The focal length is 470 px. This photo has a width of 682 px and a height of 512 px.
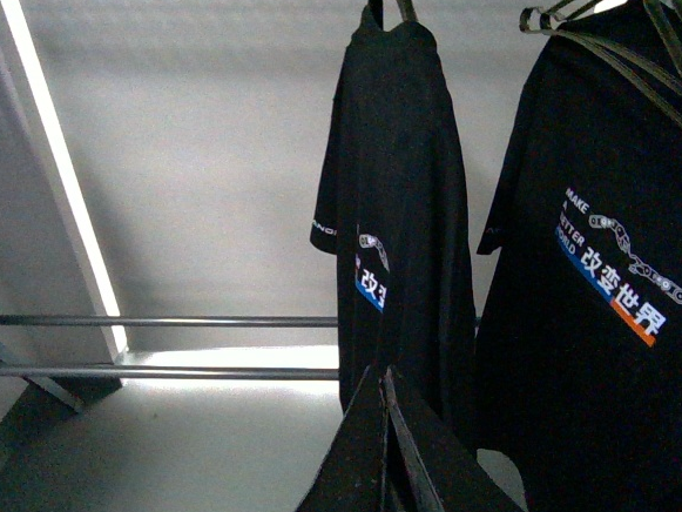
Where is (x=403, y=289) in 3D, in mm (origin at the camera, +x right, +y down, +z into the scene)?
(40, 21, 299)

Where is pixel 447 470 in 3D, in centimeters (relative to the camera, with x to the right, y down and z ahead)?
(1.6, 3.2, 6.8)

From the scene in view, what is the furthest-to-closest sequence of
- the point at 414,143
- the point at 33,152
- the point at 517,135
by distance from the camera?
1. the point at 33,152
2. the point at 517,135
3. the point at 414,143

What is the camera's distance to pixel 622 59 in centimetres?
43.5

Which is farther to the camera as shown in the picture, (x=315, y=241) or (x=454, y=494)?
(x=315, y=241)

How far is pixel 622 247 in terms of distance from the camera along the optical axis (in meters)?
0.520

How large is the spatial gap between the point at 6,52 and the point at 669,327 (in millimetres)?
1478

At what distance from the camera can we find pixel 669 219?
44.9cm

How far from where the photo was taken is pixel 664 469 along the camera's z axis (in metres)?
0.448

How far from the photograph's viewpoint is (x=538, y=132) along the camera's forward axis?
62.6 cm

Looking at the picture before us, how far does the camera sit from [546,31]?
52.9 cm

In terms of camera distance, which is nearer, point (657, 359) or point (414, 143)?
point (414, 143)

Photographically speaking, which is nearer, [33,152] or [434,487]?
[434,487]

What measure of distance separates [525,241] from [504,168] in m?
0.111

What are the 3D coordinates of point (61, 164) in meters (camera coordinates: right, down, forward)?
(-0.812, -0.265, 1.341)

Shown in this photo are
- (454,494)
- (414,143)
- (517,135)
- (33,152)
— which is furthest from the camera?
(33,152)

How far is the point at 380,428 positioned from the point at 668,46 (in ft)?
1.248

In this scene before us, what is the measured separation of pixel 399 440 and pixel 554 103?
0.625 m

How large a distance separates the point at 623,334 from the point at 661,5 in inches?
13.23

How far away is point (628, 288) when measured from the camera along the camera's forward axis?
51.7 centimetres

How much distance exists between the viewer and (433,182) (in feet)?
0.915

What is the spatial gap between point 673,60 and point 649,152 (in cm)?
14.9

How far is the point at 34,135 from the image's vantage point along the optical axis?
4.168ft
